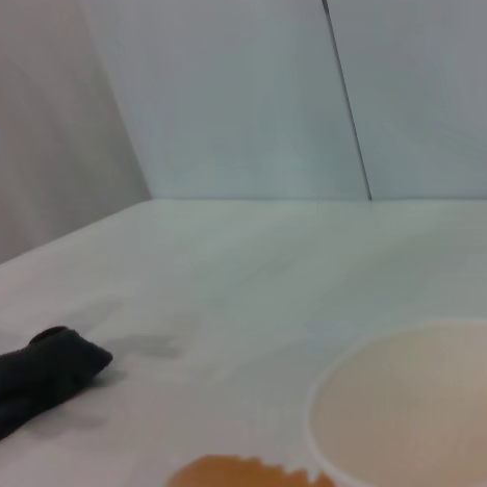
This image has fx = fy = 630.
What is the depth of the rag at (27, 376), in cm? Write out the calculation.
Real size ≈ 4.1 cm
Opposite edges: (13, 352), (48, 409)
Size in the image = √((48 − 13)² + (409 − 352)²) = 67 px
Depth = focal length × real size ÷ size in the image = 630 × 4.1 ÷ 67 = 38.6 cm
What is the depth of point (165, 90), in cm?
74.6
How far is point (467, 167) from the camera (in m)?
0.525
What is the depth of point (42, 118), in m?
1.330
